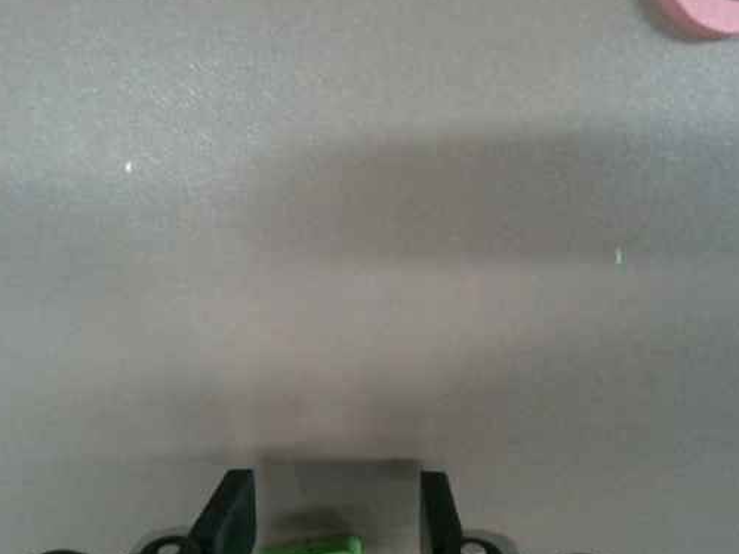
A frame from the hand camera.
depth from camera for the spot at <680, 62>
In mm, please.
137
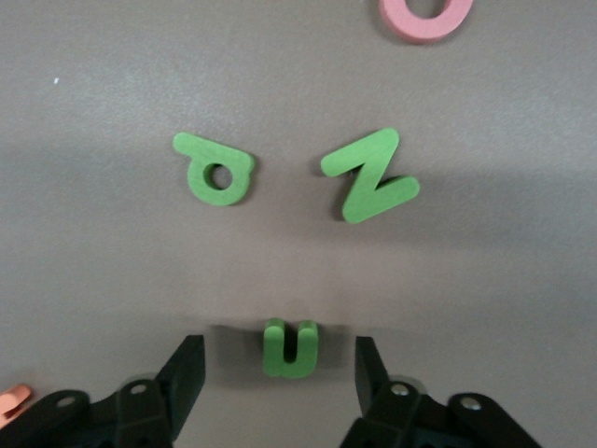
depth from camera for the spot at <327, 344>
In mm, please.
165
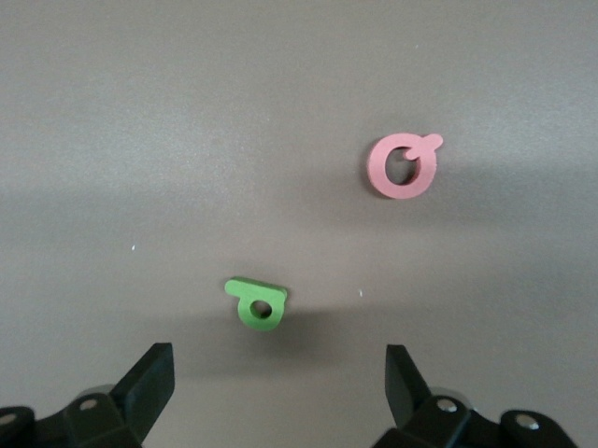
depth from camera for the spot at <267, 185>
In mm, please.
189
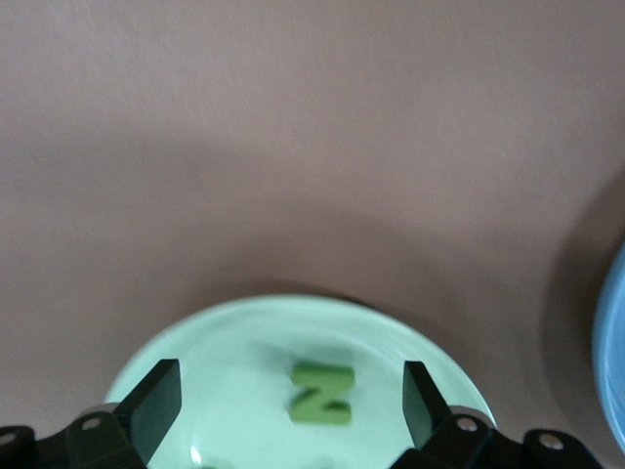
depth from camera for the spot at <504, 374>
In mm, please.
191
